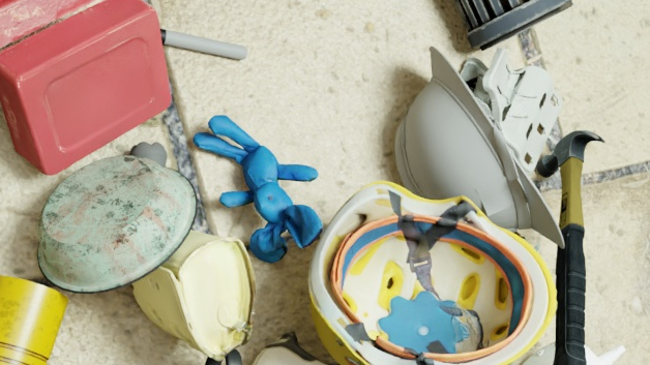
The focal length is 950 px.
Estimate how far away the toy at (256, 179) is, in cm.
98.1
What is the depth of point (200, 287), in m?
0.854
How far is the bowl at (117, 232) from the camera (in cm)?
86.4
